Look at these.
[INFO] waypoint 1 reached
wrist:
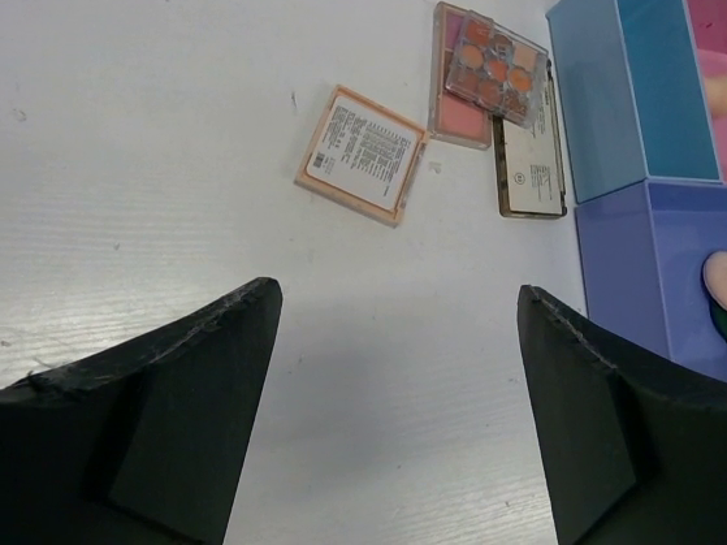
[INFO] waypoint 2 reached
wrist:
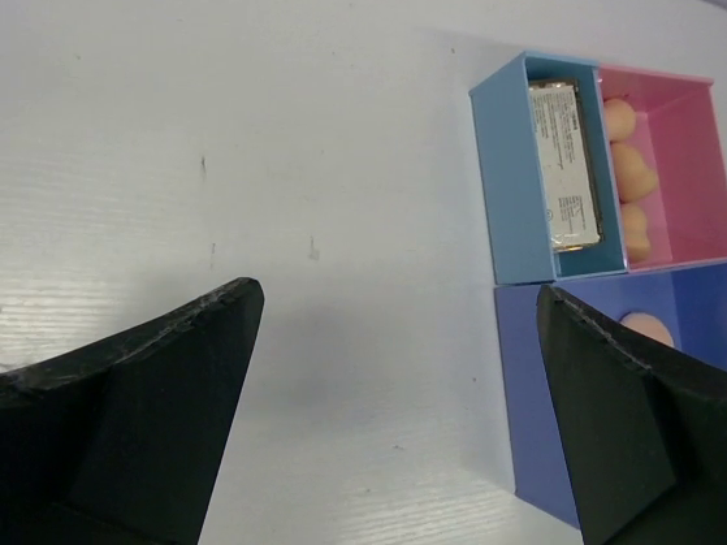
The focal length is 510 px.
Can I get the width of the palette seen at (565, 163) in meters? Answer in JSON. {"answer_m": 0.035}
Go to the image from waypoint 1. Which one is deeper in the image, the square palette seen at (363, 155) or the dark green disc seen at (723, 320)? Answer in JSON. {"answer": "dark green disc"}
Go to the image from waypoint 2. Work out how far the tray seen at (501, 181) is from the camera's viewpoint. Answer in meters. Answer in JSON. {"answer_m": 0.398}
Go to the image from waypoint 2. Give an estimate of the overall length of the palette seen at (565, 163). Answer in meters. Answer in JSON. {"answer_m": 0.129}
